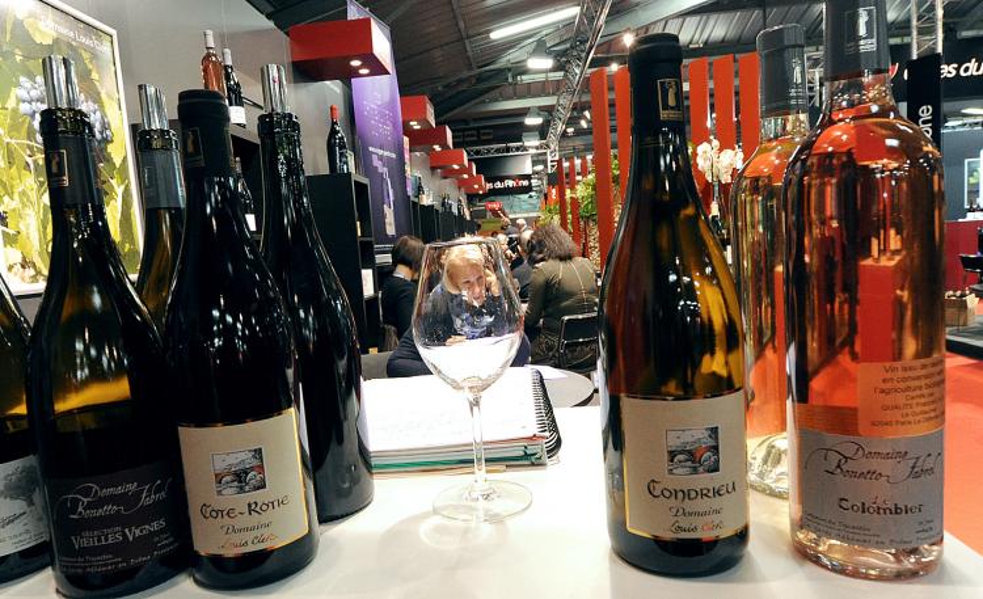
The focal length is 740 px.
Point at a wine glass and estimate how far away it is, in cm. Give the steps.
Position in the image: (471, 353)
Endpoints: (460, 240), (484, 521)
Apparent span = √((484 - 460)² + (521 - 240)²) = 282 px
True span ≈ 19.8 cm
Depth = focal length · true span / apparent span = 740 · 19.8 / 282 = 52.0 cm
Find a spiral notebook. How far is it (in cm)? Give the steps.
Position in the image: (446, 424)
Endpoints: (367, 426), (553, 421)
Apparent span = √((553 - 367)² + (426 - 421)²) = 186 px
True span ≈ 16.3 cm
Depth = focal length · true span / apparent span = 740 · 16.3 / 186 = 64.8 cm
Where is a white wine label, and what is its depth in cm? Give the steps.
Position in the image: (244, 485)
Endpoints: (240, 553), (247, 422)
Apparent span = √((247 - 240)² + (553 - 422)²) = 131 px
True span ≈ 7.8 cm
Depth = focal length · true span / apparent span = 740 · 7.8 / 131 = 44.1 cm
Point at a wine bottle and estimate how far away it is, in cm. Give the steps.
Position in the image: (669, 349)
Endpoints: (653, 34), (680, 573)
Apparent span = √((680 - 653)² + (573 - 34)²) = 540 px
True span ≈ 32.7 cm
Depth = focal length · true span / apparent span = 740 · 32.7 / 540 = 44.8 cm
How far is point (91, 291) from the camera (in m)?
0.503
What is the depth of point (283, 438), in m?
0.449
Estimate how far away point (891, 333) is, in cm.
40.5
